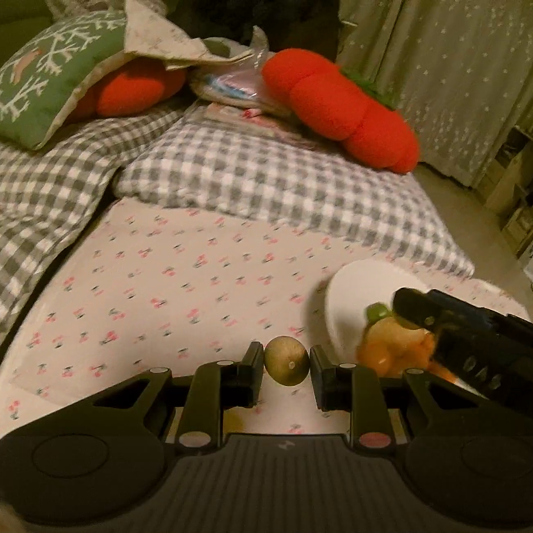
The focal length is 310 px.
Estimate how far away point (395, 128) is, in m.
0.487
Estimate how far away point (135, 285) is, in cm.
30.4
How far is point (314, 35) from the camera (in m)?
0.756
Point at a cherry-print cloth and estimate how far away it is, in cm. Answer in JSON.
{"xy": [177, 289], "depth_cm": 31.7}
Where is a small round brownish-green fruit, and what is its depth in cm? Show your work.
Pixel: (286, 358)
Edges: (286, 336), (286, 385)
Span in pixels = 385 − 336 = 49 px
Real span ≈ 2.3 cm
Depth = focal length × real span / span in pixels = 310 × 2.3 / 49 = 14.6 cm
